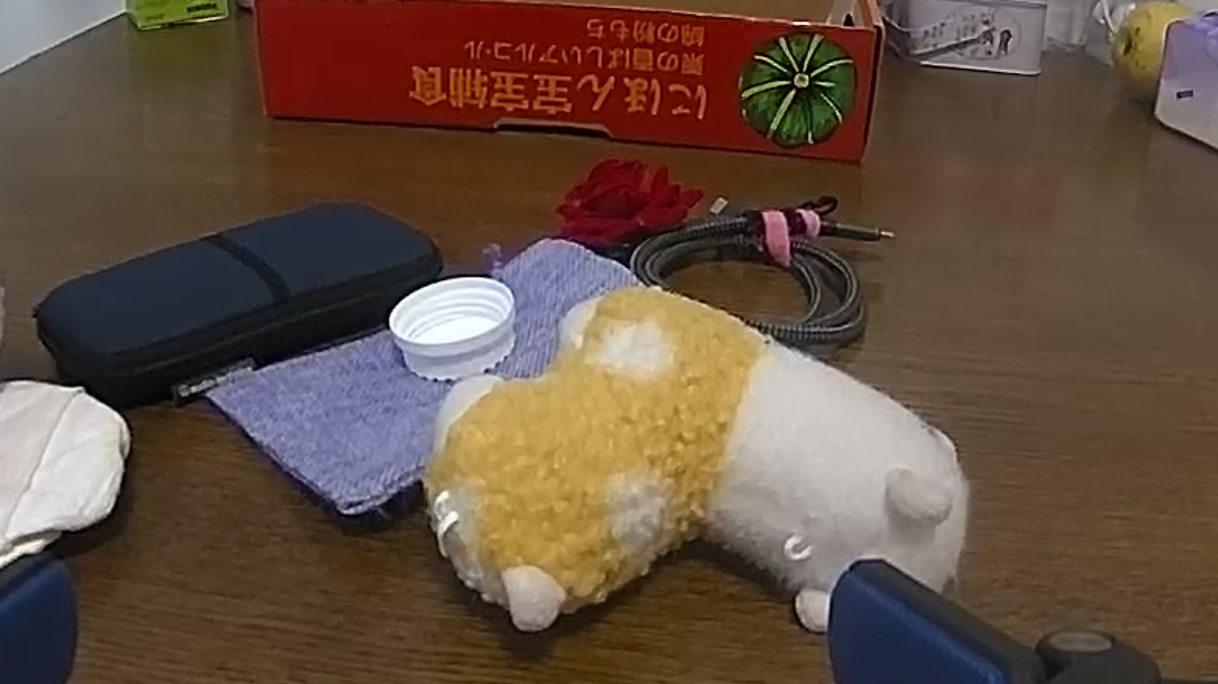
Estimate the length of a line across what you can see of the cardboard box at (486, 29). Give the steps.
Physical span ≈ 32.3 cm
Edges: (254, 11), (878, 60)
Span in pixels = √((878 − 254)² + (60 − 11)²) = 626 px
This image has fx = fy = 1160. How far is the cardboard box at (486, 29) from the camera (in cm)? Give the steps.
Depth = focal length × physical span ÷ span in pixels = 1160 × 32.3 ÷ 626 = 59.9 cm
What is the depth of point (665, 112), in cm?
57.4
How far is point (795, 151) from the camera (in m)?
0.565
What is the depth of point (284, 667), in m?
0.262
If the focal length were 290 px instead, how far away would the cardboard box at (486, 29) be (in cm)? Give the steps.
Depth = focal length × physical span ÷ span in pixels = 290 × 32.3 ÷ 626 = 15.0 cm
